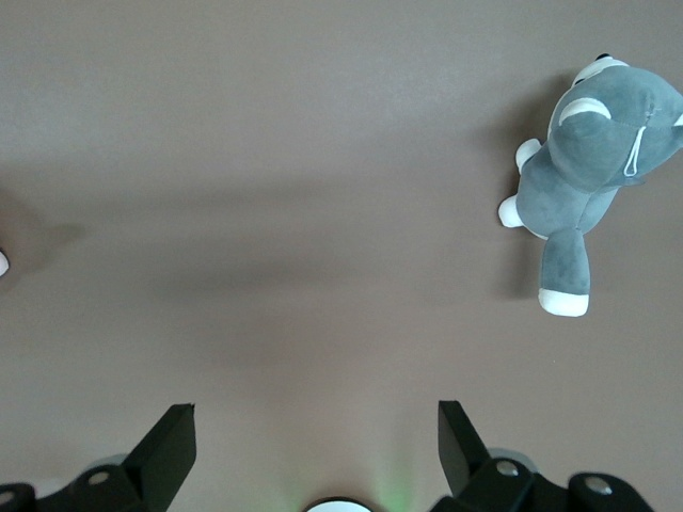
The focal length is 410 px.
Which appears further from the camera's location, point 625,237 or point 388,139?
point 625,237

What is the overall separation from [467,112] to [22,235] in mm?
605

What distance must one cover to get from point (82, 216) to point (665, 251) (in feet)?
2.57

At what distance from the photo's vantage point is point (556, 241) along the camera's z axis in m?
0.46

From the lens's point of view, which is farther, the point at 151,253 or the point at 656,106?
the point at 151,253

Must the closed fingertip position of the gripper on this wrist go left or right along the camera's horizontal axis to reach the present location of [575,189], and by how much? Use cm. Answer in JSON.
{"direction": "right", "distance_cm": 25.5}

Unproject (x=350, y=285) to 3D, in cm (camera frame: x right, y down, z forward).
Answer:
(0.9, 3.8, 57.2)

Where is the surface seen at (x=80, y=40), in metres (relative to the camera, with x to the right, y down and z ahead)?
(-0.310, -0.256, 0.481)

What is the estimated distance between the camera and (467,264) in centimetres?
56.2

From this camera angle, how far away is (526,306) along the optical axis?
58.0 centimetres

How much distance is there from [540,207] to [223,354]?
1.532ft

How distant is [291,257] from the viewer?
0.56m

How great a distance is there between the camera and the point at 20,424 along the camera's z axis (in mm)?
640

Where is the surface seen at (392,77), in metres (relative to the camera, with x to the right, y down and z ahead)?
(0.058, -0.216, 0.493)

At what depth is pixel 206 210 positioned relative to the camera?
54.1 centimetres

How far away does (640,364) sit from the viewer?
0.61 meters

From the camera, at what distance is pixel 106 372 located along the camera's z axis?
613mm

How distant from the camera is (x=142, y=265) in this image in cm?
56.3

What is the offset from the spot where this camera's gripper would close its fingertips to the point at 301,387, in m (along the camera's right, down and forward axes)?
(-0.053, 0.136, 0.456)

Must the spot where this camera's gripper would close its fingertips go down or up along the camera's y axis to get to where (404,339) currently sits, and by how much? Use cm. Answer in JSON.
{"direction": "down", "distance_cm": 5.9}

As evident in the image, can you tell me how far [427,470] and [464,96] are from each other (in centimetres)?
56.7

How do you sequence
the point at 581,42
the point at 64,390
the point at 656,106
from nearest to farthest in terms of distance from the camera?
the point at 656,106, the point at 581,42, the point at 64,390

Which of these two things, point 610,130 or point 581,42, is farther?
point 581,42

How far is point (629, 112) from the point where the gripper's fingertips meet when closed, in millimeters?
381

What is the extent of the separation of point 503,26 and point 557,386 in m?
0.51

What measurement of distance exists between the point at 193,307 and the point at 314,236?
0.661ft

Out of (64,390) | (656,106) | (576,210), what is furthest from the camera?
(64,390)
